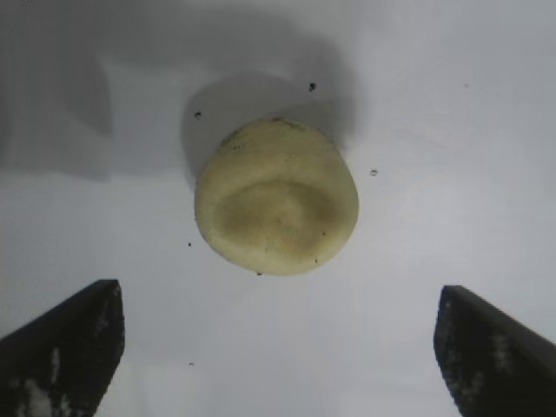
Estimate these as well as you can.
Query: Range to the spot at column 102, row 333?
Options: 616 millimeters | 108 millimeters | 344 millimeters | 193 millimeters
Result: 108 millimeters
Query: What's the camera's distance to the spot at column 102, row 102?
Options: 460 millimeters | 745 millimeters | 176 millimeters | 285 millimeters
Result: 176 millimeters
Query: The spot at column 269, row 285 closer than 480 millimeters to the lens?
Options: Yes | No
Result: Yes
